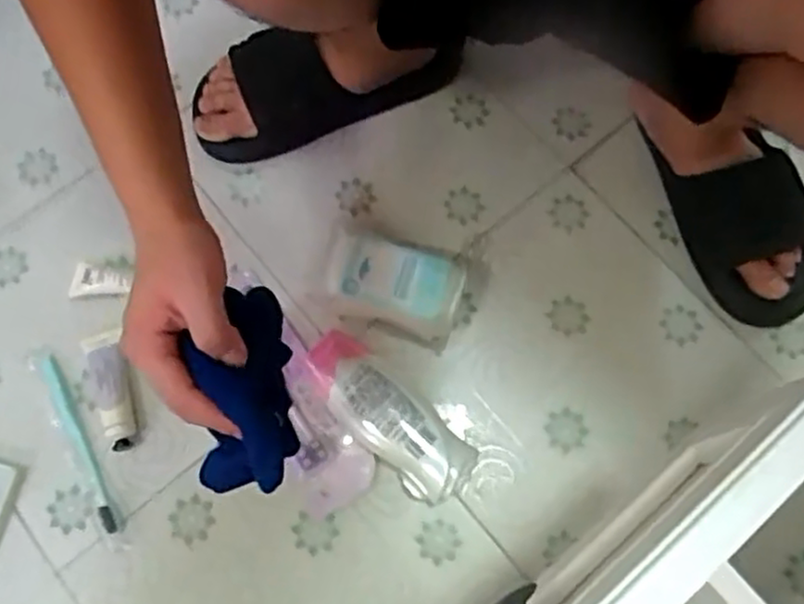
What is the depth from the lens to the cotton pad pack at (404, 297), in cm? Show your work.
Edge pixels: (329, 260), (459, 304)
Physical size parallel to the image plane ≈ 12.5 cm
Size in the image = sqrt((459 - 329)^2 + (304 - 260)^2) = 137 px
Focal length ≈ 730 px
Depth = focal length * physical size / size in the image = 730 * 12.5 / 137 = 66.6 cm
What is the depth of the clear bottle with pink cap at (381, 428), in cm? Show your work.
Edge pixels: (315, 344), (458, 491)
Physical size parallel to the image plane ≈ 18.1 cm
Size in the image = sqrt((458 - 315)^2 + (491 - 344)^2) = 205 px
Depth = focal length * physical size / size in the image = 730 * 18.1 / 205 = 64.5 cm
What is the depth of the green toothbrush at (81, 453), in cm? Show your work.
Edge pixels: (43, 353), (115, 531)
Physical size parallel to the image plane ≈ 16.8 cm
Size in the image = sqrt((115 - 43)^2 + (531 - 353)^2) = 192 px
Depth = focal length * physical size / size in the image = 730 * 16.8 / 192 = 63.9 cm
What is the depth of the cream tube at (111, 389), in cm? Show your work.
Edge pixels: (100, 333), (119, 451)
Physical size parallel to the image plane ≈ 10.8 cm
Size in the image = sqrt((119 - 100)^2 + (451 - 333)^2) = 120 px
Depth = focal length * physical size / size in the image = 730 * 10.8 / 120 = 65.7 cm
